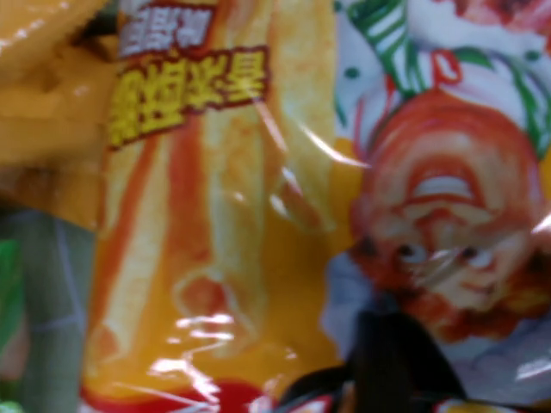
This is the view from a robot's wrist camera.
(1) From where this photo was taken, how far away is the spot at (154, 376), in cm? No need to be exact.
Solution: 11 cm
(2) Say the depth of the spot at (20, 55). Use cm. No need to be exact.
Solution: 14 cm
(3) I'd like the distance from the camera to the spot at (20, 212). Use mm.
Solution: 161 mm
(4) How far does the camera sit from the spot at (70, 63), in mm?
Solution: 142 mm
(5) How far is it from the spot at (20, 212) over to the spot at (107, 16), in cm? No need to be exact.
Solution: 6 cm
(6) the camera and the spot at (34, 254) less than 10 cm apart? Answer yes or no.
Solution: no
